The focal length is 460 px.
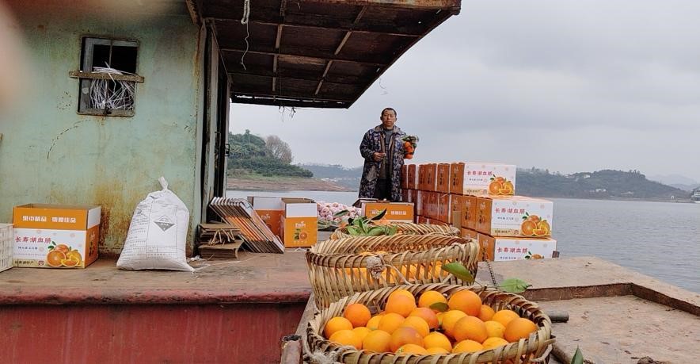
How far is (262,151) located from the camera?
17.7 meters

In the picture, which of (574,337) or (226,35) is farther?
(226,35)

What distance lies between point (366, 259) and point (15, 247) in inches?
129

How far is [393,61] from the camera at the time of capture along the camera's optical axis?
5.77 metres

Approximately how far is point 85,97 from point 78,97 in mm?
58

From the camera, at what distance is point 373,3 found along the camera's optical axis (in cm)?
365

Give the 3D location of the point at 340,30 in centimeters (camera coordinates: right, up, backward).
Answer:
(-10, 156, -474)

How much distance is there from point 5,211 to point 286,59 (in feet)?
11.7

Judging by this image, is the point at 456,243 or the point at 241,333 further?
the point at 241,333

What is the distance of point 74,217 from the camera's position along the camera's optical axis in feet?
12.2

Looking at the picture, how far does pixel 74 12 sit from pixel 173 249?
245 cm

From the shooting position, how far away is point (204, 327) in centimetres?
328

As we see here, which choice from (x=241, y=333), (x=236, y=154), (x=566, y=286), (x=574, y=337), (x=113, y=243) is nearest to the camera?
(x=574, y=337)

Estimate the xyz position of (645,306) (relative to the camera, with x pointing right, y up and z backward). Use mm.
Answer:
(1685, -708, -2617)

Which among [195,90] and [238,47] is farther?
[238,47]

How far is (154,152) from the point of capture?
4.28 metres

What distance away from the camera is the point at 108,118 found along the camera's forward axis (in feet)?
13.9

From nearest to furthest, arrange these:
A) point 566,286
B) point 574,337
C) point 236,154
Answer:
point 574,337
point 566,286
point 236,154

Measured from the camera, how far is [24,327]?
3.13 metres

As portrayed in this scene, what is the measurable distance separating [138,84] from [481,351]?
411 centimetres

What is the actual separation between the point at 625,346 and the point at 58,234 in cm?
393

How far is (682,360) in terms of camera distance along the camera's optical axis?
1775 mm

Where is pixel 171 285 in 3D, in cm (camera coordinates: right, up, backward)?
(-128, -74, -330)
